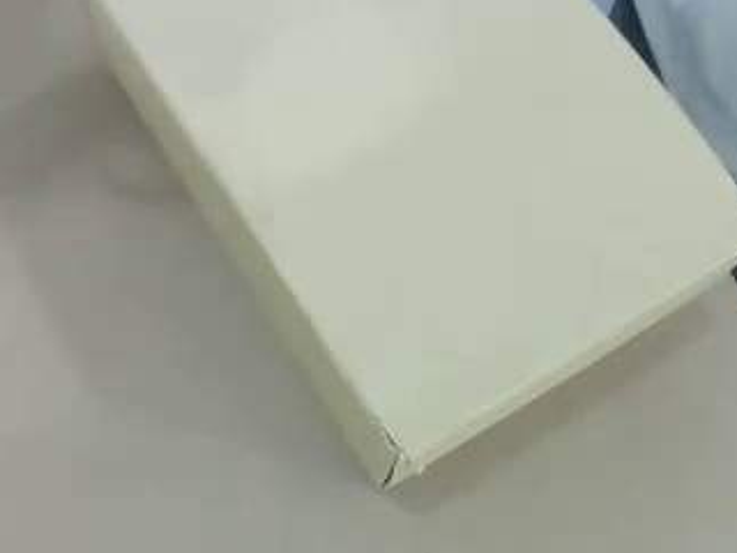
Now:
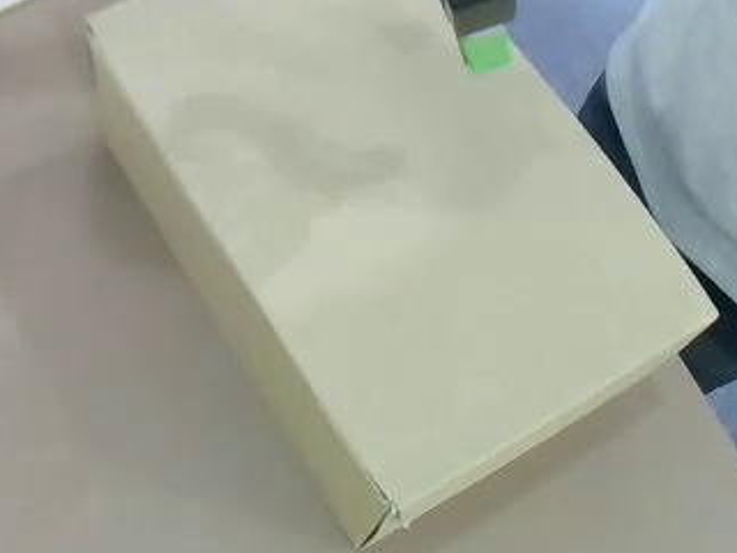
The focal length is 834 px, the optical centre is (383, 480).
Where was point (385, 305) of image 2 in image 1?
[395, 232]
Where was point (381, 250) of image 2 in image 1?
[390, 171]
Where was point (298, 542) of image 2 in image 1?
[318, 483]
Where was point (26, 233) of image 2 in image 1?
[29, 169]
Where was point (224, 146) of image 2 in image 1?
[217, 67]
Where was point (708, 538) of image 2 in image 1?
out of view
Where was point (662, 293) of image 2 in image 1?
[705, 213]
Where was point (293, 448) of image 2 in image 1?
[312, 382]
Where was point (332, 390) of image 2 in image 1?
[337, 327]
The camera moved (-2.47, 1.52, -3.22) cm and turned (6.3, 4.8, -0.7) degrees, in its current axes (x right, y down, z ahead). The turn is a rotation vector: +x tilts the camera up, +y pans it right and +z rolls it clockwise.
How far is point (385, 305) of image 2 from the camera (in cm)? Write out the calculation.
Same point in image 1: (395, 232)
Lens distortion: too large to triangulate
Depth ≈ 39.1 cm
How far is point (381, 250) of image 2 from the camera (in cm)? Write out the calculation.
Same point in image 1: (390, 171)
Lens distortion: too large to triangulate
Depth ≈ 39.8 cm
